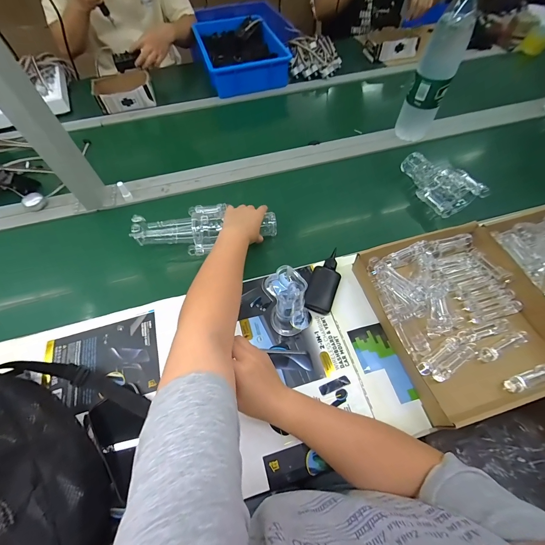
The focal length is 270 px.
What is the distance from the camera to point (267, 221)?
0.580 metres

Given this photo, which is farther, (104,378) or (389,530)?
(104,378)

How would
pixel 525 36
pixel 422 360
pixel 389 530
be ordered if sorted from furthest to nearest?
pixel 525 36 → pixel 422 360 → pixel 389 530

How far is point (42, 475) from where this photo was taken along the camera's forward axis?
13.39 inches

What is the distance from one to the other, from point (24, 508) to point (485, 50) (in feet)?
6.048

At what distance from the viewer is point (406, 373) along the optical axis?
455 millimetres

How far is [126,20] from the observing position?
1.060m

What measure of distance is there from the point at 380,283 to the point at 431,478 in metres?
0.290

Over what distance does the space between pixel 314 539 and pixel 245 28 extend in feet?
4.664

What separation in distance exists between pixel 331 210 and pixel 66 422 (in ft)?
3.570

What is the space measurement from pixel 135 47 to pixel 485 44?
4.434 ft

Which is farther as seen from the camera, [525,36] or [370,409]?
[525,36]

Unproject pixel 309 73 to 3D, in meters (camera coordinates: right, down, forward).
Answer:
(0.134, -0.726, 0.980)

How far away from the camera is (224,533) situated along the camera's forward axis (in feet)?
0.582

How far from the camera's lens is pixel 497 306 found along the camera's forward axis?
0.500 meters

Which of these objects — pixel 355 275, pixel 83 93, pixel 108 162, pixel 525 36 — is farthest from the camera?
pixel 525 36

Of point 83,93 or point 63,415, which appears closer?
point 63,415

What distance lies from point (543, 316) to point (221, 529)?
58.0cm

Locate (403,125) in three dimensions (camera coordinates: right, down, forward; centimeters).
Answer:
(38.4, -42.9, 78.7)

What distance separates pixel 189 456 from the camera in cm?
20.8

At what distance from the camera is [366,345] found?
480 millimetres

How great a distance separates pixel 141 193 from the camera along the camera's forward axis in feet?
2.285

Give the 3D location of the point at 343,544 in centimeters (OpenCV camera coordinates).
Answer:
(6.9, 26.3, 26.0)
